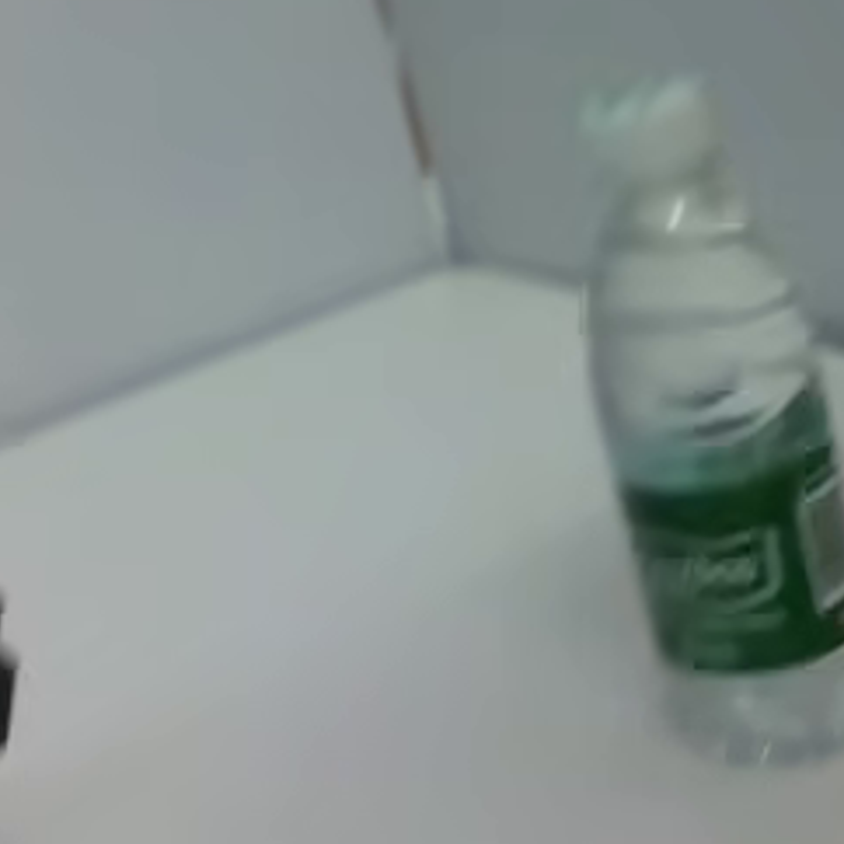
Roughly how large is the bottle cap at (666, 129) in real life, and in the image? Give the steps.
Real size ≈ 3.1 cm
Opposite edges: (594, 147), (713, 118)
Size in pixels = √((713 - 594)² + (147 - 118)²) = 122 px
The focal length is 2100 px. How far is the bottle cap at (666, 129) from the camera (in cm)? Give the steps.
Depth = focal length × real size / size in pixels = 2100 × 3.1 / 122 = 53.4 cm
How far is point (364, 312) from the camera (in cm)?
103.6
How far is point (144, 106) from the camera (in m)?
0.99
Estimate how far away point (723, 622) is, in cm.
53.3
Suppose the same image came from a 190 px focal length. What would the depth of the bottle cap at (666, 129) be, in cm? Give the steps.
Depth = focal length × real size / size in pixels = 190 × 3.1 / 122 = 4.8 cm
